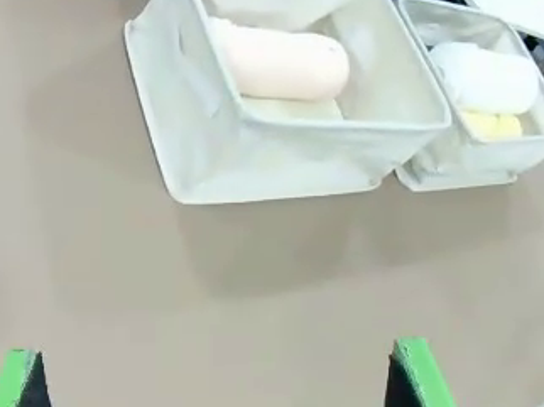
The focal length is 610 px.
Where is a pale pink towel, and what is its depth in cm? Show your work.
Position in the image: (281, 65)
Edges: (271, 99), (282, 31)
Size in the image = √((282 - 271)² + (99 - 31)²) = 69 px
Real size ≈ 7.5 cm
Depth = focal length × real size / size in the image = 610 × 7.5 / 69 = 66.3 cm
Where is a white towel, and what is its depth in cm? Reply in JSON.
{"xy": [485, 75], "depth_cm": 73.1}
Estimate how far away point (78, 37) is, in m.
0.593
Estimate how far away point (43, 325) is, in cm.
44.8
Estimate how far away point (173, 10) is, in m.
0.555
